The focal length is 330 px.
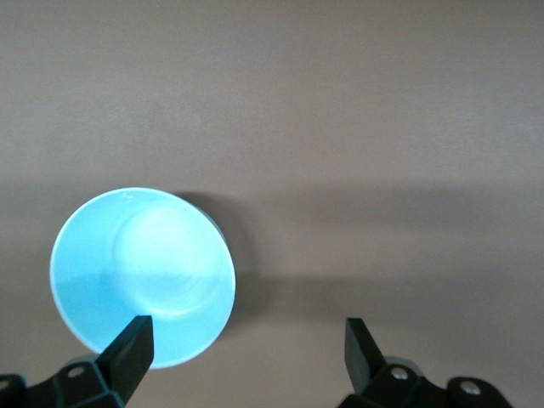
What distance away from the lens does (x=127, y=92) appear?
23.7 cm

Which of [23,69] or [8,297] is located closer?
[23,69]

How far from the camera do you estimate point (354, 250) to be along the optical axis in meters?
0.248

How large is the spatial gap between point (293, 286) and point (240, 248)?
51 millimetres

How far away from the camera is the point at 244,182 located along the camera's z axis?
243 millimetres

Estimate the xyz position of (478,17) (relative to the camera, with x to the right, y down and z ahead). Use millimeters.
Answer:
(139, -128, 222)

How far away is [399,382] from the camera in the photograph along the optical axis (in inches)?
3.92

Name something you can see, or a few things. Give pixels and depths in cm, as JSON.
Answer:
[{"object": "blue bowl", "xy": [143, 276], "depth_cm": 25.2}]

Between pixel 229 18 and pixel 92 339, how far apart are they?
0.782 ft

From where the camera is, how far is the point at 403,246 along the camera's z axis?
0.807 feet

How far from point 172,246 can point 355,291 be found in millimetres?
144

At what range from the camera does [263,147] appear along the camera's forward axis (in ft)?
0.786

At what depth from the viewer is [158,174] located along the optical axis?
245mm

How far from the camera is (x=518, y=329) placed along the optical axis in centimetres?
25.1

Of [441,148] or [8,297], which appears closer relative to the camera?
[441,148]

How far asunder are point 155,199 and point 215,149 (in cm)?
5.6

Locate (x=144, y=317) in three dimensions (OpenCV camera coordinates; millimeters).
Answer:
(-57, 49, 144)
